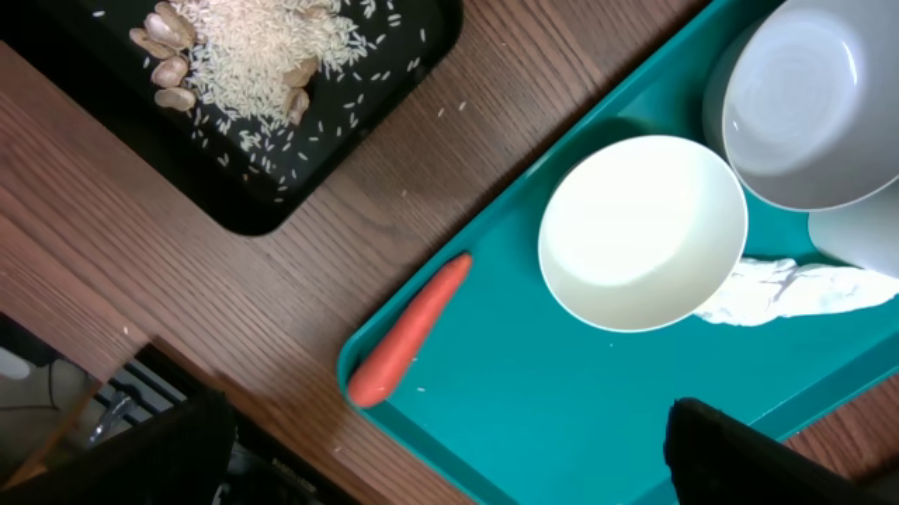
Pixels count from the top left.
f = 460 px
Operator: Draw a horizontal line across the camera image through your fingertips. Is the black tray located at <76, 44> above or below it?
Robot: above
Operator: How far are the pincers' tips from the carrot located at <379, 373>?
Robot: 0.232 m
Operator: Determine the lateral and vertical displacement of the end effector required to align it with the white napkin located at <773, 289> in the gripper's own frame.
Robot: 0.220 m to the right, 0.086 m down
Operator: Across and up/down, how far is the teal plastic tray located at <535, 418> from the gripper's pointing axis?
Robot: 0.069 m to the right, 0.209 m down
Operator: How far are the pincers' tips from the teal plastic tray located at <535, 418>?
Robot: 0.296 m
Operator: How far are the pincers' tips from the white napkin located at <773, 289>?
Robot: 0.306 m
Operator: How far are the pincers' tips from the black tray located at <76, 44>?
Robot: 0.318 m
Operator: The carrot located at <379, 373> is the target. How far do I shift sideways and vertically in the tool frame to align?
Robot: 0.049 m to the left, 0.142 m down
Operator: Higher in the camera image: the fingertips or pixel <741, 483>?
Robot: the fingertips
